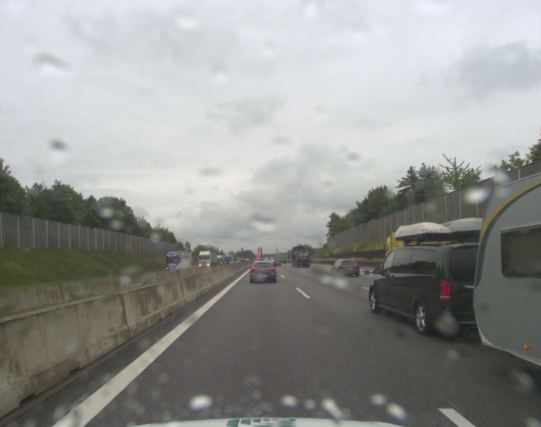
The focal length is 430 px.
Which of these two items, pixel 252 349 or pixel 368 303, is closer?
pixel 252 349

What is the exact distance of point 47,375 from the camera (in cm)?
473

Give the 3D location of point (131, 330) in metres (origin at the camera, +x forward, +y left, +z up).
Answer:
(8.00, 2.72, -2.25)

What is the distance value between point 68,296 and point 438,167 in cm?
6393

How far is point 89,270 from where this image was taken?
6477 cm

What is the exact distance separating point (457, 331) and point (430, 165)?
75957 millimetres

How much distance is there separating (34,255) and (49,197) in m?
17.8

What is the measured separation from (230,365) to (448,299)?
3656 millimetres

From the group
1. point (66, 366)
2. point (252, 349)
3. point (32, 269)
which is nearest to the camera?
point (66, 366)

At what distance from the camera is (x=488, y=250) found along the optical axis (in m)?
6.47

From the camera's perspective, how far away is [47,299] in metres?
12.9

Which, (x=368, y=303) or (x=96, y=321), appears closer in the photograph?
(x=96, y=321)

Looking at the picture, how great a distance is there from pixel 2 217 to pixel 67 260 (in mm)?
11601

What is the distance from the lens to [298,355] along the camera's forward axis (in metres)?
6.49

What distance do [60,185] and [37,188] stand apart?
495cm

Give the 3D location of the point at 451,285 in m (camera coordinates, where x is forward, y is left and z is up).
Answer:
(7.01, -2.95, -1.18)

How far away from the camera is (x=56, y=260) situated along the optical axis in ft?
199

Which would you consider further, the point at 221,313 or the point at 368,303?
the point at 368,303

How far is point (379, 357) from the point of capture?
6338mm

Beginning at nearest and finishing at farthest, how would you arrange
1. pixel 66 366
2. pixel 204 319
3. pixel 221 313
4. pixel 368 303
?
pixel 66 366 < pixel 204 319 < pixel 221 313 < pixel 368 303

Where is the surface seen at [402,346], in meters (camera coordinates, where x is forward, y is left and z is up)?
(7.12, -2.22, -2.24)

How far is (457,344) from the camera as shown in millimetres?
6795

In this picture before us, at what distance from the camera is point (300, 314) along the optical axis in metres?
11.6
